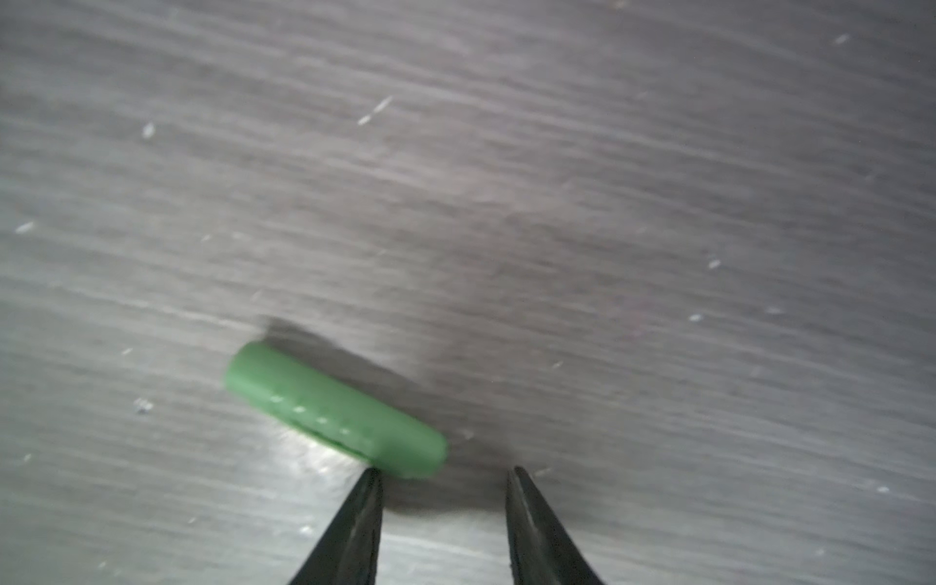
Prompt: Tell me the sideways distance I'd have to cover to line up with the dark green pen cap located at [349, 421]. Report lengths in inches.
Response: 1.0 in to the left.

